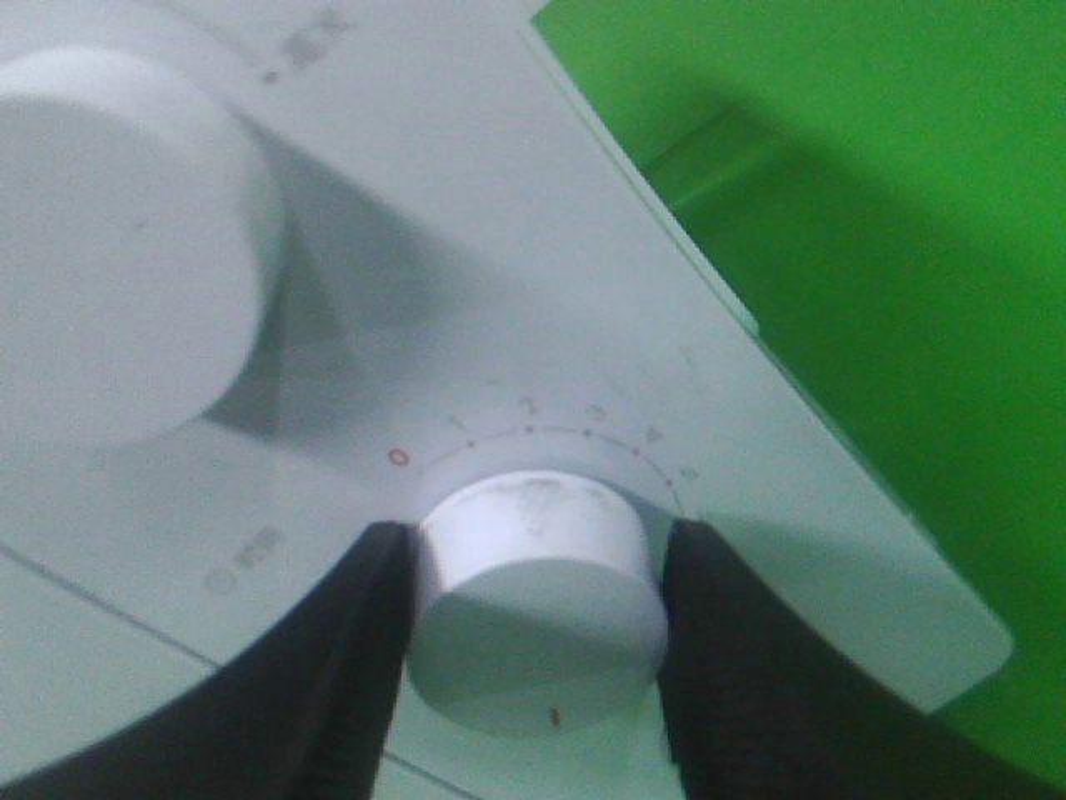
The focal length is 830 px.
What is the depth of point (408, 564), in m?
0.113
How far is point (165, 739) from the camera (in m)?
0.066
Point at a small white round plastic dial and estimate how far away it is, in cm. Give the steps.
Position in the image: (528, 622)
Edge pixels: (529, 734), (553, 471)
Span in pixels = sqrt((553 - 529)**2 + (734 - 471)**2) = 264 px
Physical span ~ 3.6 cm
Depth = focal length * physical span / span in pixels = 830 * 3.6 / 264 = 11.3 cm
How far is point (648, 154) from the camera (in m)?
0.444
